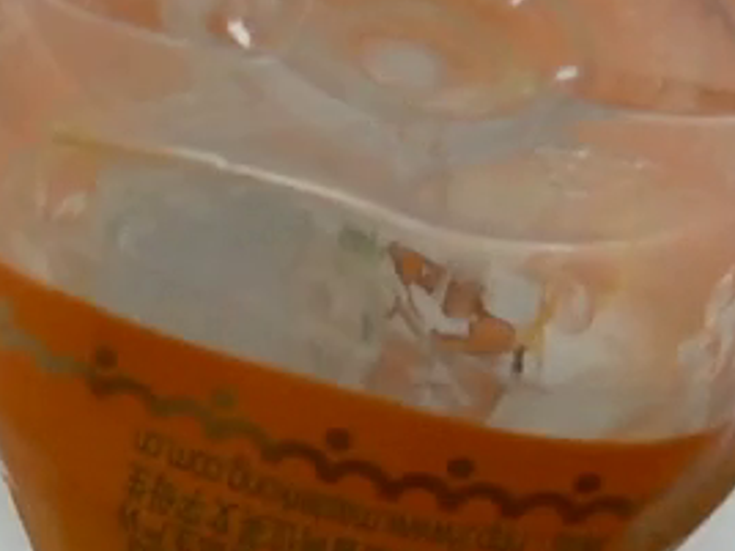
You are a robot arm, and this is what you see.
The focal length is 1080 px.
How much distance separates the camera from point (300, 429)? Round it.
7 cm
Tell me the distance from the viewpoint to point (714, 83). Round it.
14 cm
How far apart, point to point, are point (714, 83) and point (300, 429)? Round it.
9 cm
